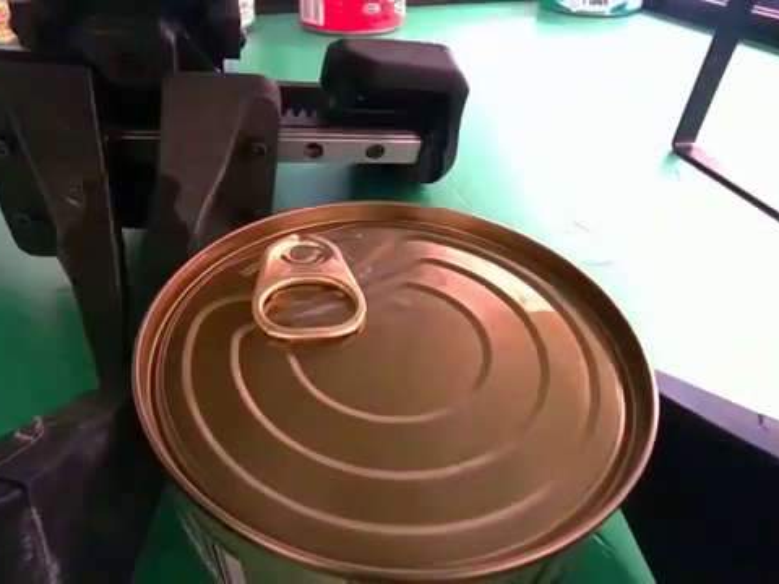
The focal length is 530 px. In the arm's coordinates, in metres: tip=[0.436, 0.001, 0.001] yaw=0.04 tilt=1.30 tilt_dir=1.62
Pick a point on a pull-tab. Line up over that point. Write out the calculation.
Pull-tab: pixel (307, 292)
Spot straight below the gripper: (392, 383)
Error right in the image ≈ -0.016 m
Error up in the image ≈ 0.001 m
Image right, in the arm's axes = (cos(yaw), sin(yaw)) = (cos(0.04), sin(0.04)) = (0.999, 0.040)
Image up, in the arm's axes = (-sin(yaw), cos(yaw)) = (-0.040, 0.999)
Move = error right × image right + error up × image up = -0.016 × (0.999, 0.040) + 0.001 × (-0.040, 0.999) = (-0.016, 0.000) m
Goal = tip + move = (0.436, 0.001) + (-0.016, 0.000) = (0.420, 0.001) m
Length of the move = √((-0.016)² + 0.000²) = 0.016 m
Already lined up (within 0.02 m)? 0.016 < 0.02, so yes
